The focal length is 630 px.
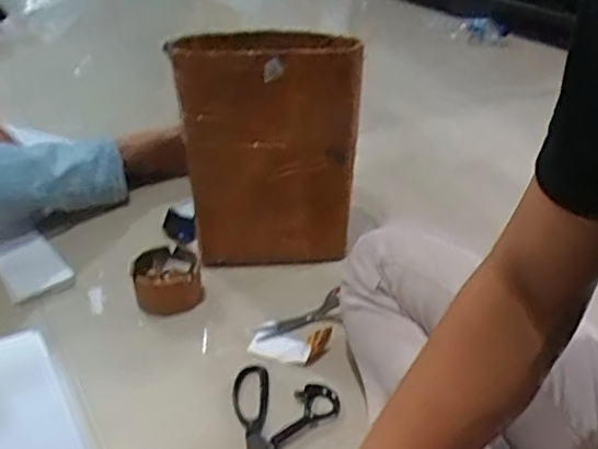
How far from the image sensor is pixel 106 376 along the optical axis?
64.5cm

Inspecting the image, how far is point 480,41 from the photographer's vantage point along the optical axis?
5.653ft

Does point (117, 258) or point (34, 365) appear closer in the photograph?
point (34, 365)

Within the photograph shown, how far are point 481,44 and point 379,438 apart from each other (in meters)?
1.514

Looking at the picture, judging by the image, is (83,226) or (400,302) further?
(83,226)

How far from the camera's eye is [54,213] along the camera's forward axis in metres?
0.877

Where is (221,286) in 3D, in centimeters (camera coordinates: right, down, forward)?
(-9.3, 7.5, 76.2)

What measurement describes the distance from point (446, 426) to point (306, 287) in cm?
41.3

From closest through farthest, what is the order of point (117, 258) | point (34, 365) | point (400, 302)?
point (34, 365) → point (400, 302) → point (117, 258)

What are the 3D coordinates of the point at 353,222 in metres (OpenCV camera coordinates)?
(0.071, -0.002, 0.823)

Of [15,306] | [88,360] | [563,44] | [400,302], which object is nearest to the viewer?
[400,302]

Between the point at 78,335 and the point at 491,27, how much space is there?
1.485m

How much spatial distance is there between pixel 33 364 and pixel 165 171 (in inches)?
21.43

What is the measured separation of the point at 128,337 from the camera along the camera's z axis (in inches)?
27.82

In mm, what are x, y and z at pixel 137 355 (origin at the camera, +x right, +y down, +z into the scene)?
(-175, 142, 686)

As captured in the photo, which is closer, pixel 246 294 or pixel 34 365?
pixel 34 365

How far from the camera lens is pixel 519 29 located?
1.769 meters

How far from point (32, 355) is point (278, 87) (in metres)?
0.385

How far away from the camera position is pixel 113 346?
0.693 metres

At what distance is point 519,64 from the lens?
1.674 metres

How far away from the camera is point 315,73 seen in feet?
2.403

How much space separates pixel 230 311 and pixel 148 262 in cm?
11.5

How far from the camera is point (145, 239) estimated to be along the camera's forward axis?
2.856 feet
